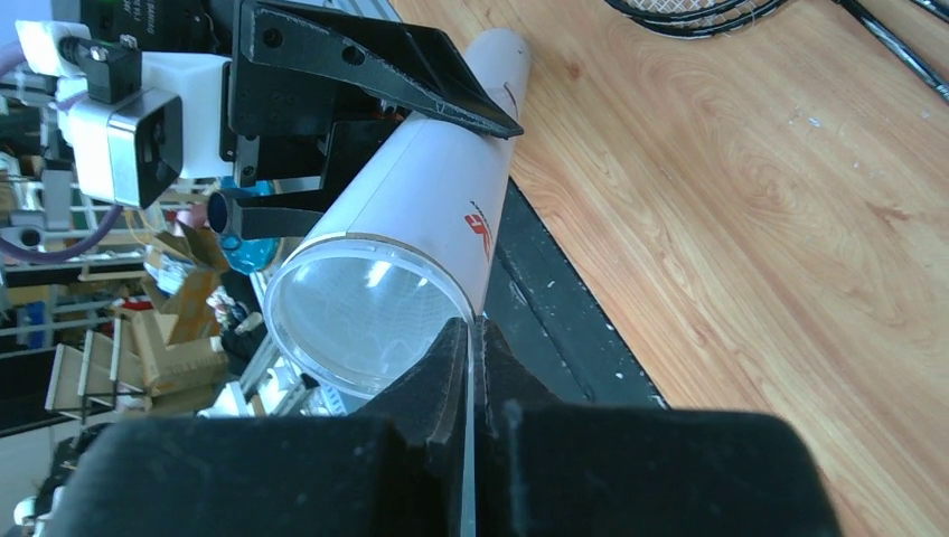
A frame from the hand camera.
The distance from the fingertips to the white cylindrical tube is 1.2 in.
